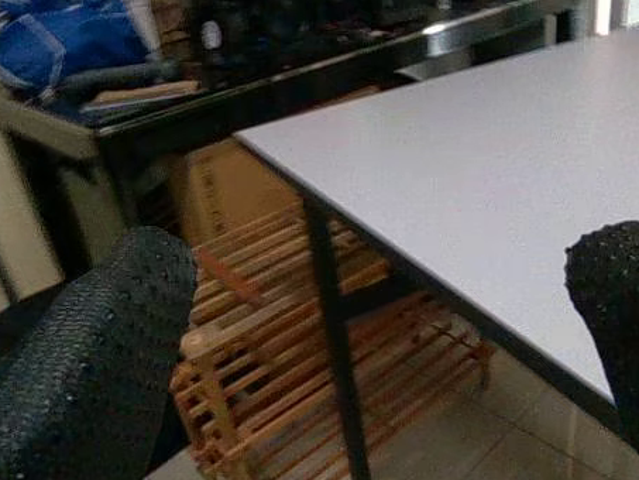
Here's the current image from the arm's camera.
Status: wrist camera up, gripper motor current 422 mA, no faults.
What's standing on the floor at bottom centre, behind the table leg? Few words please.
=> A slatted wooden rack
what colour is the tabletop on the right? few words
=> White or pale grey
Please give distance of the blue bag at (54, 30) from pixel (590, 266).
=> 112.3 cm
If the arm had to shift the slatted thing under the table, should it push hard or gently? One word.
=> Gently
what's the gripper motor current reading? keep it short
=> 422 mA
